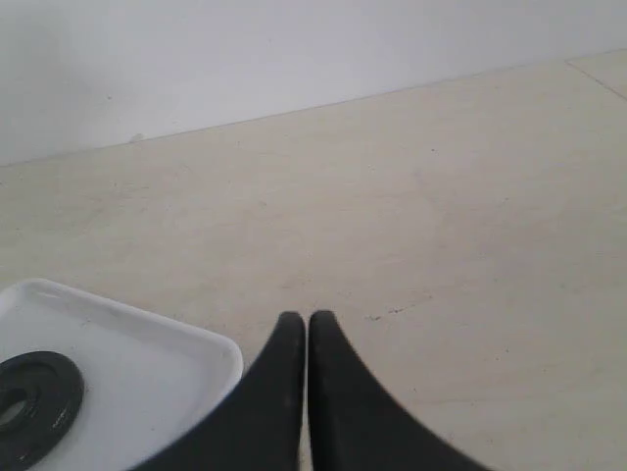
Point 422,416 appears at a camera distance of 28.3 cm.
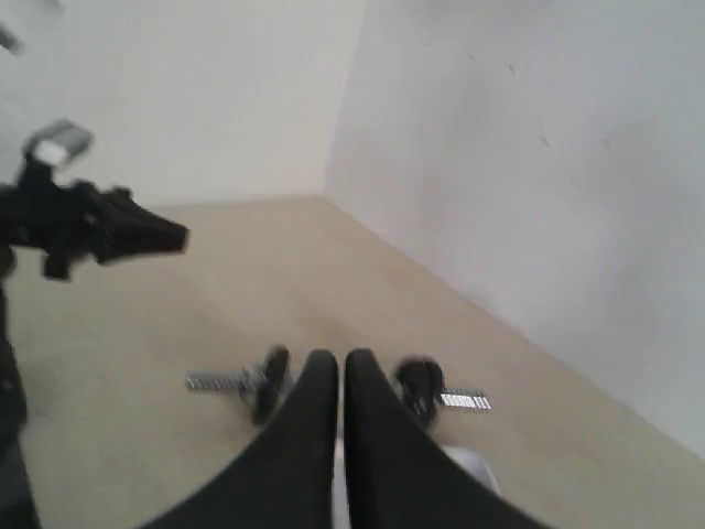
Point 524,459 appears at a camera distance of 65.7 cm.
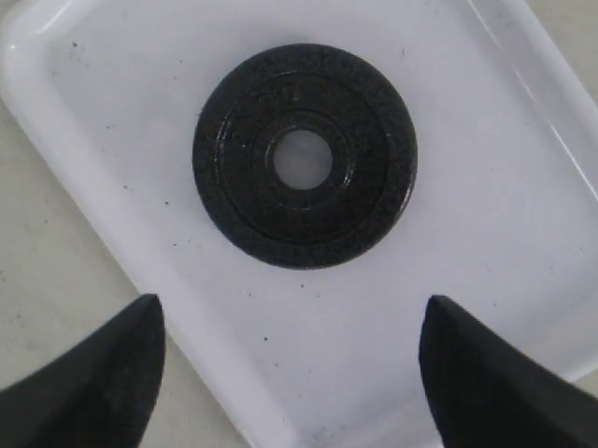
Point 432,157 appears at a camera distance of 19.4 cm.
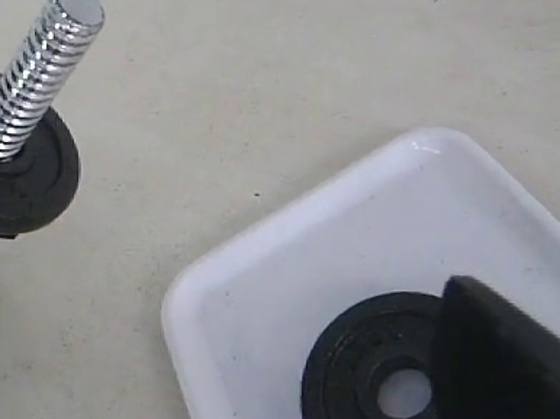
Point 266,119 appears at a camera distance of 48.8 cm.
